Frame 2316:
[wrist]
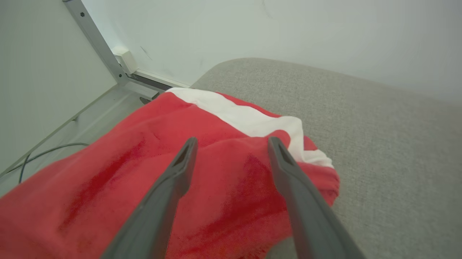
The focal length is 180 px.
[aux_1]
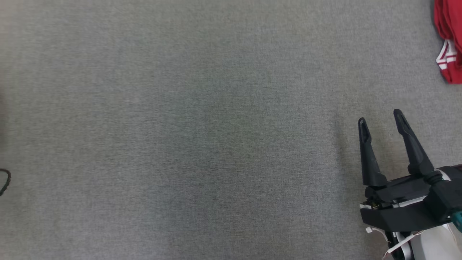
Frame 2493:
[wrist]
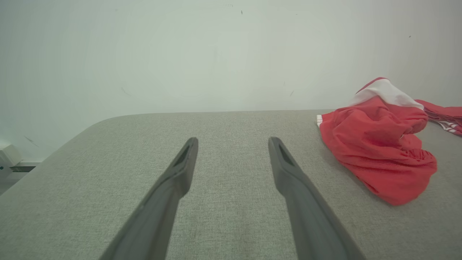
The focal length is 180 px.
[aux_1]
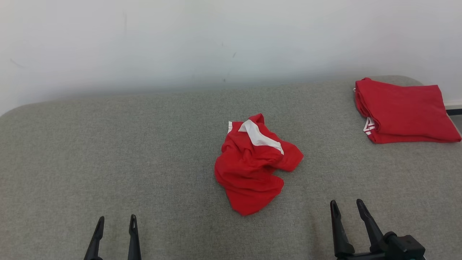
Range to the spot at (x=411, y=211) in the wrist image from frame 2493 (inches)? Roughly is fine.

approx. 8 inches

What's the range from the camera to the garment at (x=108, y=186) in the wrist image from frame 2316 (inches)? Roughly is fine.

approx. 5 inches

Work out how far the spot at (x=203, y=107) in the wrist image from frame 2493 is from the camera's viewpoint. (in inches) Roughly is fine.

approx. 25 inches

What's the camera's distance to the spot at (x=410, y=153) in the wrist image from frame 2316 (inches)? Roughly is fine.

approx. 6 inches

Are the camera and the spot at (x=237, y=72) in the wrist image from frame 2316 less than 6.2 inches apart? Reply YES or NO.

NO

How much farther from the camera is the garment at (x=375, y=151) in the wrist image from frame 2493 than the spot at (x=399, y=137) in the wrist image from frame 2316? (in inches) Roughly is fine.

2 inches

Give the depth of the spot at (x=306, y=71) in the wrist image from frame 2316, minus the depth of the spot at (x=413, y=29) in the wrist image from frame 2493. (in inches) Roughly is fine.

-11 inches

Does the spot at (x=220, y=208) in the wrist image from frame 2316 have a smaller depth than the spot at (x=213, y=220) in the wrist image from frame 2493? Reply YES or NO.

YES

